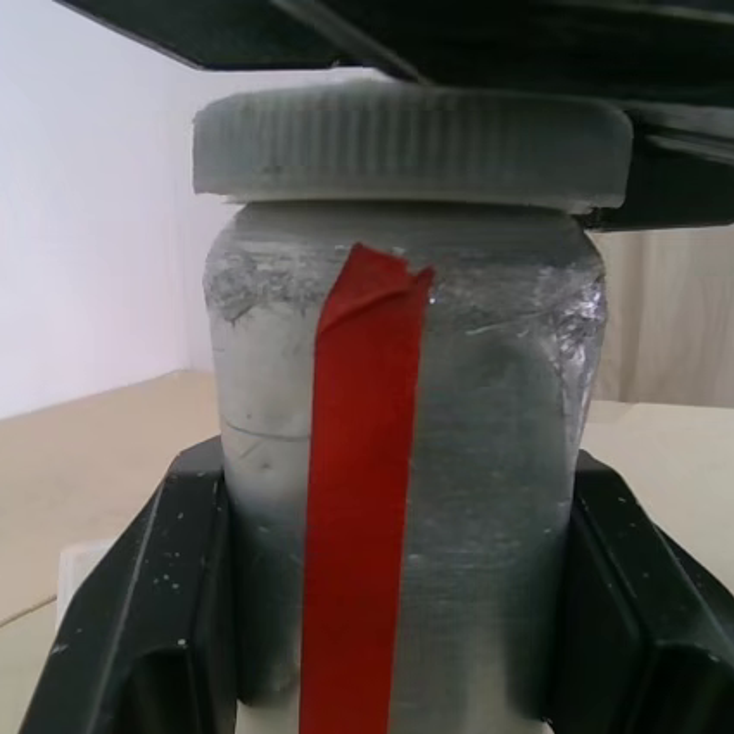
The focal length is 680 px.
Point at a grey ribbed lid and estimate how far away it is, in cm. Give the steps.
Pixel: (360, 139)
Endpoints: (194, 136), (629, 152)
Size in pixels = √((629 − 194)² + (152 − 136)²) = 435 px
Physical size ≈ 4.2 cm
Depth = focal length × physical size / size in pixels = 680 × 4.2 / 435 = 6.6 cm
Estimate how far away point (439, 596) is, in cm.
6.7
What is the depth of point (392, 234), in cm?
6.1
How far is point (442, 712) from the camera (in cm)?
7.2
